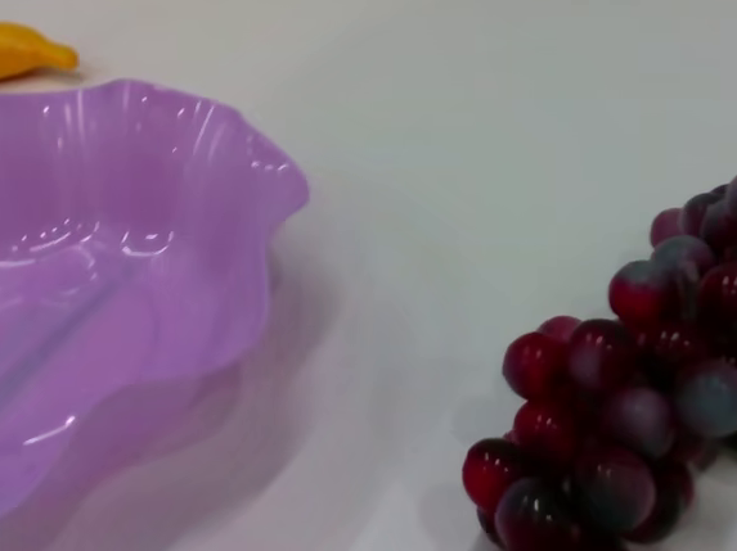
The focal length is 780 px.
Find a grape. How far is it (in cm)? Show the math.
Location: (647, 400)
Edge pixels: (626, 443), (658, 394)
Size in pixels = sqrt((658 - 626)**2 + (443 - 394)**2) = 59 px
Real size ~ 1.5 cm
Distance = focal length * real size / size in pixels = 780 * 1.5 / 59 = 19.8 cm
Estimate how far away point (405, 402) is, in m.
0.250
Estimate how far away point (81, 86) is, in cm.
46.4
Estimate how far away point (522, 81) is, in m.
0.410
